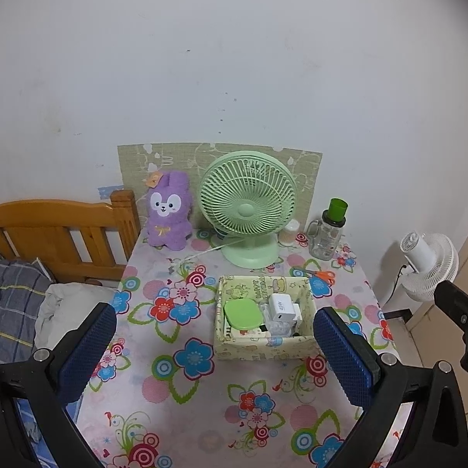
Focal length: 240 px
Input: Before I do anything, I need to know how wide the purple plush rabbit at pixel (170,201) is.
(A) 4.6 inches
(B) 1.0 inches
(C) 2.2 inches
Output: A
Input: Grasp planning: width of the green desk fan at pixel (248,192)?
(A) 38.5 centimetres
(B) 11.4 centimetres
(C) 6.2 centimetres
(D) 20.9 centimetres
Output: D
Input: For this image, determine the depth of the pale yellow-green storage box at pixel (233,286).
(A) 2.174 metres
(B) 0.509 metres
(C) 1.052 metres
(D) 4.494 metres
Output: B
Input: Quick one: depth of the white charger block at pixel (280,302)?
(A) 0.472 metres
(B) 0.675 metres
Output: A
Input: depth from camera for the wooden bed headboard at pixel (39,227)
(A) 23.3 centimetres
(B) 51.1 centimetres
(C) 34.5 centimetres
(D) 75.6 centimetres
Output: D
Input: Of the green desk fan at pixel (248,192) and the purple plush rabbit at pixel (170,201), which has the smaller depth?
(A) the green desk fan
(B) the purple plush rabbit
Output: A
